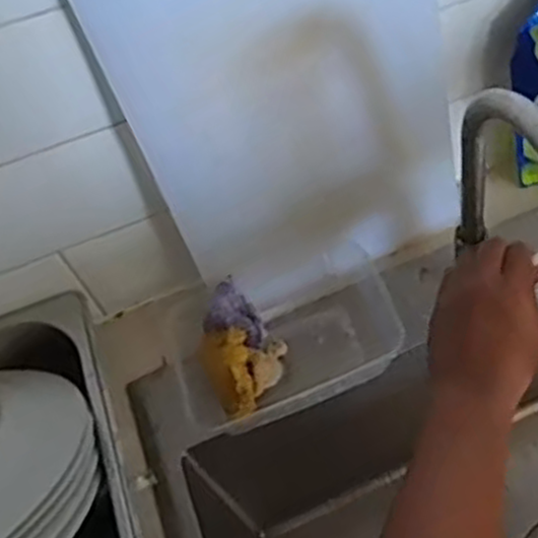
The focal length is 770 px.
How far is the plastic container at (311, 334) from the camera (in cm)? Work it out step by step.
Endpoints: (171, 368), (405, 331)
Real span: about 19.3 cm
Span in pixels = sqrt((405 - 171)^2 + (368 - 331)^2) = 237 px
Depth = focal length * real span / span in pixels = 770 * 19.3 / 237 = 62.7 cm
